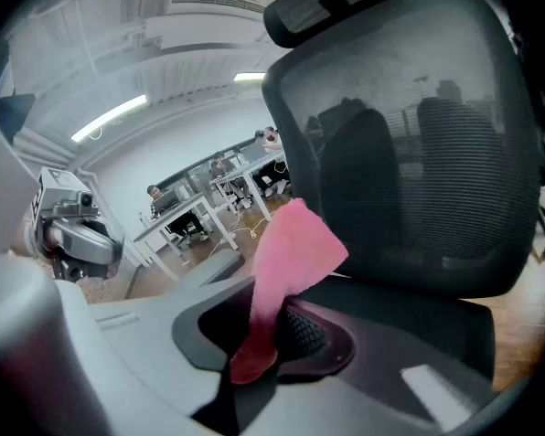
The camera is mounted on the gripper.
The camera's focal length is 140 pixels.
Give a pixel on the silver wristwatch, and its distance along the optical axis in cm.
I can't answer that: there isn't a silver wristwatch in the photo.

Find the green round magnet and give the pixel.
The camera can't see the green round magnet from here.

Could you estimate how far the surface at 237,219 is from the camera?
227.7 centimeters

Tell me the distance from the viewpoint to the cloth at pixel 293,248.
10.4 centimeters

